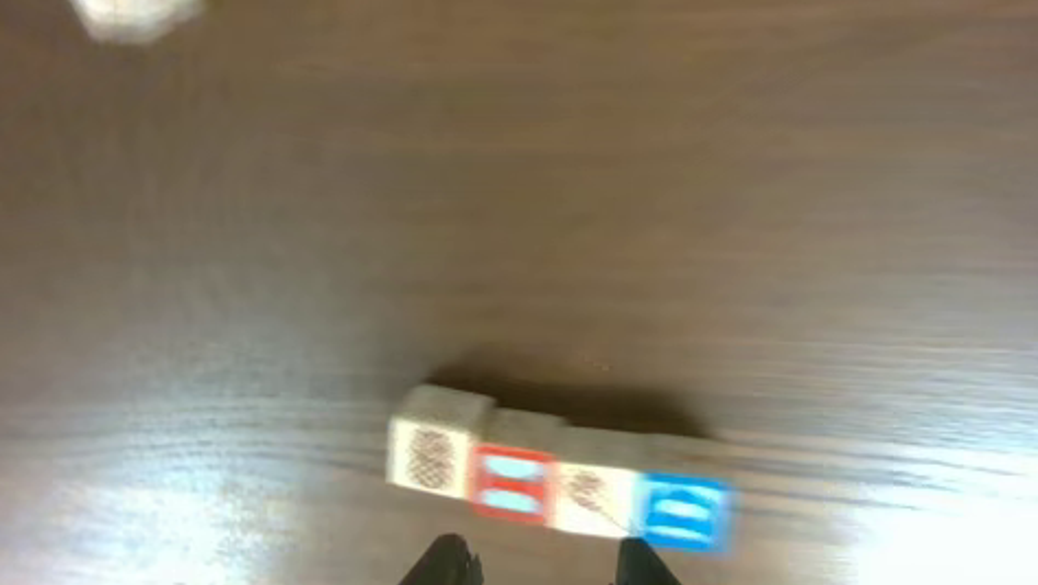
What is the distance between the camera and the red-bordered block near (511, 478)? Reply in plain English.
Answer: The depth of the red-bordered block near (511, 478) is 9.8 inches.
How broad is the red-bordered block near (511, 478)? Reply in plain English.
Answer: The width of the red-bordered block near (511, 478) is 1.2 inches.
